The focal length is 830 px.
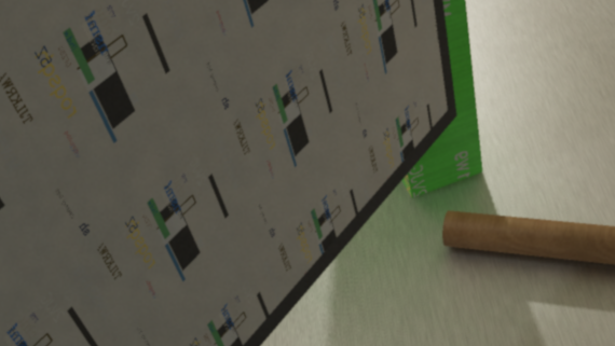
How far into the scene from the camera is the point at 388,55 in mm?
384

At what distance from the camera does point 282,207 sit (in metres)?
0.352

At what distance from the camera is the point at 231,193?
1.062 ft

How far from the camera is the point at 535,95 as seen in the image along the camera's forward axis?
67.0 cm

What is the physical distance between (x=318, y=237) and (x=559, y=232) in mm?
214

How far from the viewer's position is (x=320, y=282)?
0.572 m

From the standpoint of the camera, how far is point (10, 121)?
0.239 m

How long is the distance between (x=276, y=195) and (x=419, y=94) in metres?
0.109

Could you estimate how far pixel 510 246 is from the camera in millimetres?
539

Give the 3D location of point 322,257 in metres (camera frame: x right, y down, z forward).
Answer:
(0.007, 0.039, 0.389)

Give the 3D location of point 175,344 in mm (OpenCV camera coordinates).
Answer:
(-51, 66, 323)

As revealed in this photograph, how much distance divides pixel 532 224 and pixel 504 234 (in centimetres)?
1.9

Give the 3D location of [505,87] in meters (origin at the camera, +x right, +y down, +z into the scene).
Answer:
(0.165, -0.071, 0.685)

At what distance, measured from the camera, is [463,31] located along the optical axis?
1.752ft

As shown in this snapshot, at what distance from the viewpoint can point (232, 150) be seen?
1.040 feet
